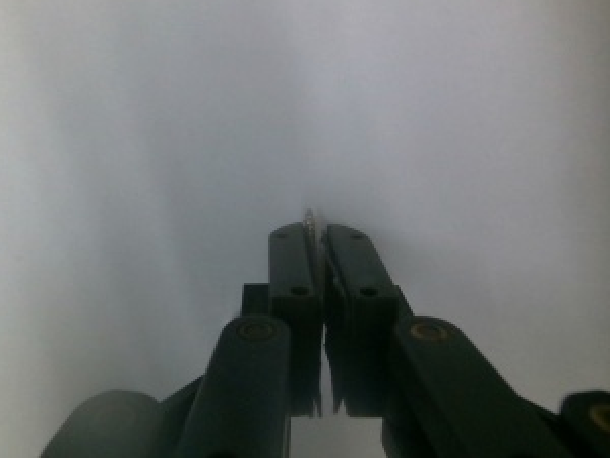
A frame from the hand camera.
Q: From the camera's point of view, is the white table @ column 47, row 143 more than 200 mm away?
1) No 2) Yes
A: 1) No
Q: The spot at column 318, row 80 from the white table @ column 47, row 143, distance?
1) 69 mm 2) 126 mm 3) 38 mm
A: 1) 69 mm
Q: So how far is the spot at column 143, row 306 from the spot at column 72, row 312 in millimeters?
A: 20 mm
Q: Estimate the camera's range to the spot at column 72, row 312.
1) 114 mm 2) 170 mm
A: 1) 114 mm
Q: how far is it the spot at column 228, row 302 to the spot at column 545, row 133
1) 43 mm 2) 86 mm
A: 2) 86 mm
